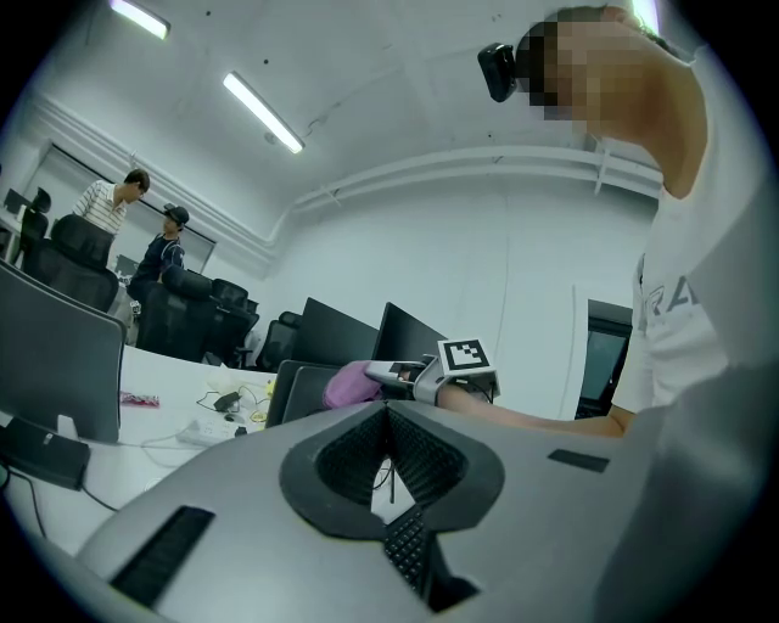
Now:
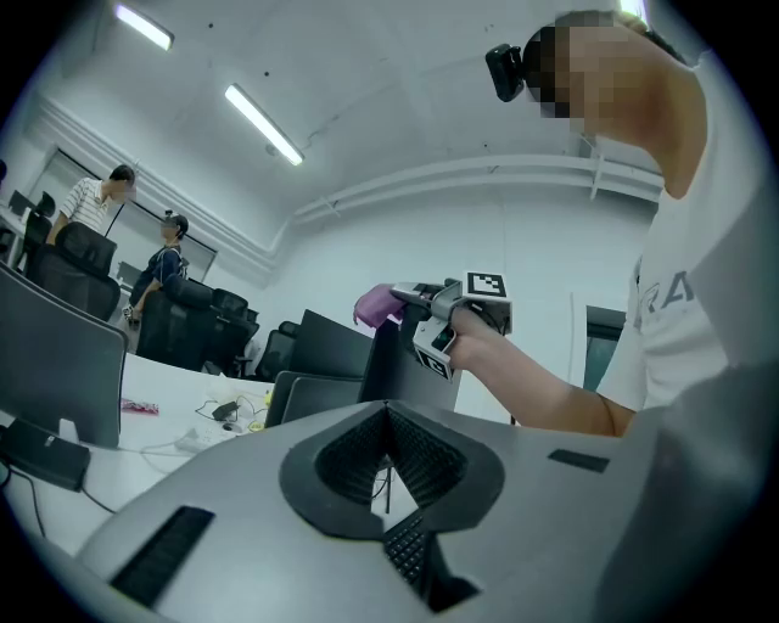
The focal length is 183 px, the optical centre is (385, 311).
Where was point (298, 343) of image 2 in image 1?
[300, 333]
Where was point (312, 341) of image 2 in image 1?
[314, 330]
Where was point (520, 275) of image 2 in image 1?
[522, 268]
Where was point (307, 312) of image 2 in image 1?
[309, 300]
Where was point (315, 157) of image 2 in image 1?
[316, 145]
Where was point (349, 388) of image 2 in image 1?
hidden
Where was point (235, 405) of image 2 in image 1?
[237, 396]
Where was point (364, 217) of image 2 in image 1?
[365, 206]
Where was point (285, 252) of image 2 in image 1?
[284, 242]
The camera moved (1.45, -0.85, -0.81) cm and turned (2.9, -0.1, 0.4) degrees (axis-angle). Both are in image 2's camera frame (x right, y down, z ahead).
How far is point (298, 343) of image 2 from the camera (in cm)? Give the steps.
Match in image 1: (300, 333)
Lens distortion: small
Corrected for the turn = (300, 333) rotated by (-2.9, 0.1, -0.4) degrees = (300, 343)
Parallax in x = 300 − 298 = 2 px, too small to triangulate
Depth ≈ 60.3 cm
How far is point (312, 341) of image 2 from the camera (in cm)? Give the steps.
Match in image 1: (314, 330)
Lens distortion: small
Corrected for the turn = (314, 330) rotated by (-2.9, 0.1, -0.4) degrees = (314, 340)
Parallax in x = 314 − 312 = 2 px, too small to triangulate
Depth ≈ 64.6 cm
